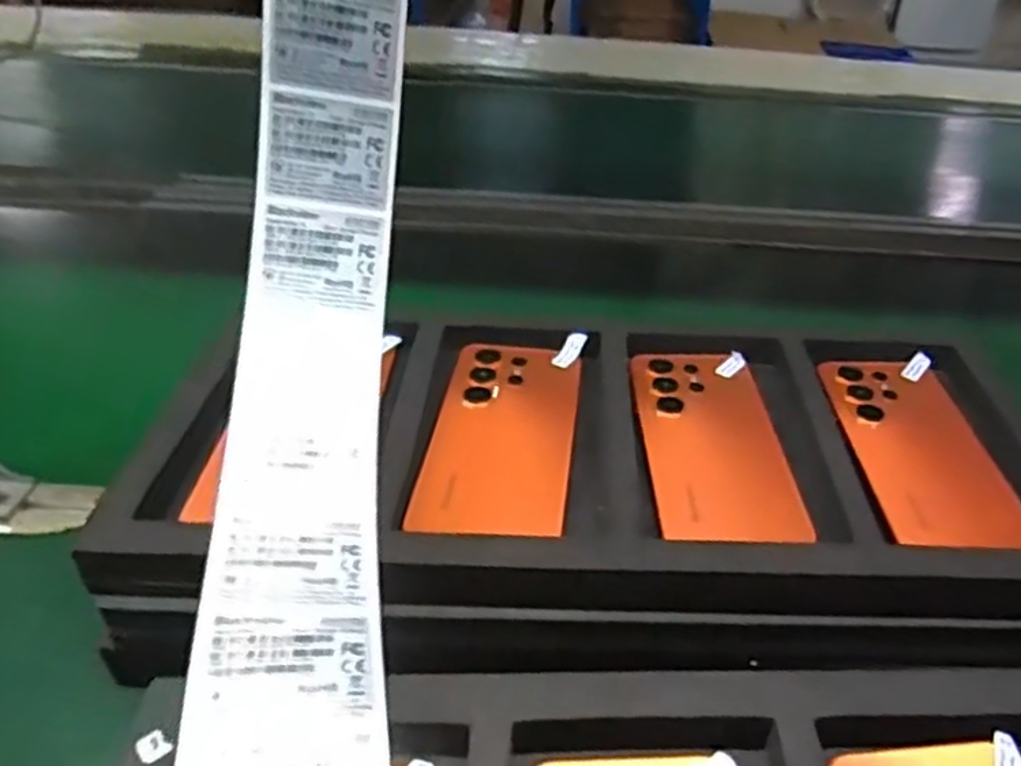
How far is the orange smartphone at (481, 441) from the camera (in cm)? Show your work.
Opposite edges: (491, 344), (491, 536)
Real size across the view ≈ 10.9 cm
Apparent size = 536 − 344 = 192 px
Focal length ≈ 820 px
Depth = focal length × real size ÷ apparent size = 820 × 10.9 ÷ 192 = 46.6 cm
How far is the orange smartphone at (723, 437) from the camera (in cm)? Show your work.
Opposite edges: (723, 355), (723, 542)
Real size across the view ≈ 10.7 cm
Apparent size = 542 − 355 = 187 px
Depth = focal length × real size ÷ apparent size = 820 × 10.7 ÷ 187 = 46.9 cm
